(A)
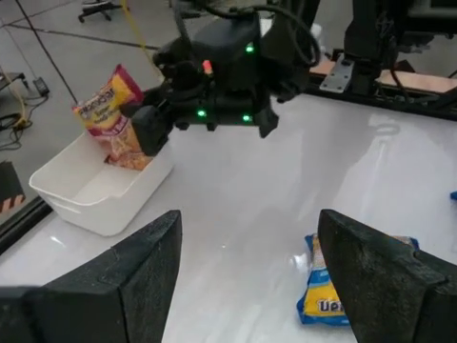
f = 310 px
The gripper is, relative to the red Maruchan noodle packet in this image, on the right.
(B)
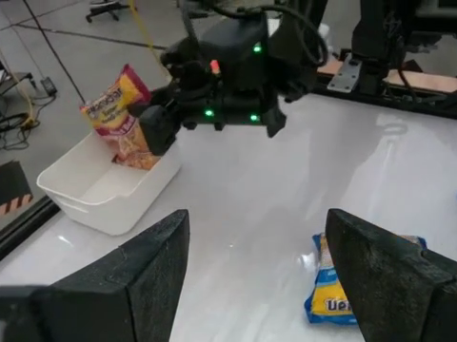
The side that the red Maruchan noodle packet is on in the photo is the left.
